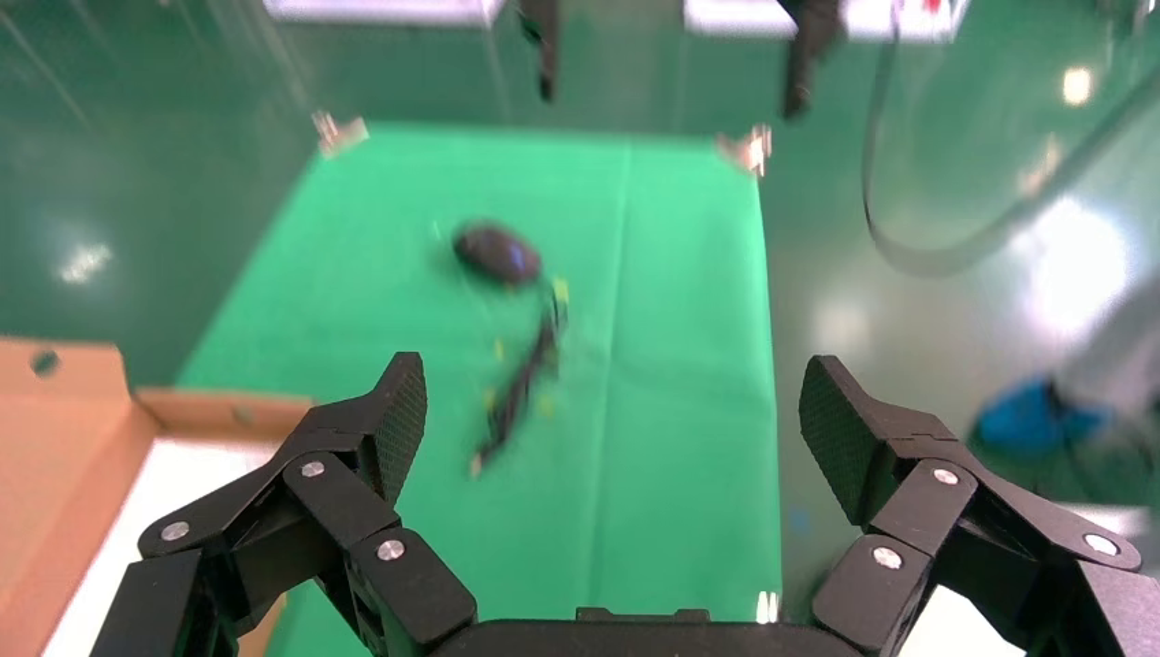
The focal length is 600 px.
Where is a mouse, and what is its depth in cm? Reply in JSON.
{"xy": [497, 253], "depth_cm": 62.6}
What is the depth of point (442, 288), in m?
0.636
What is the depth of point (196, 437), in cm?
53.2
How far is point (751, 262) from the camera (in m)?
0.650
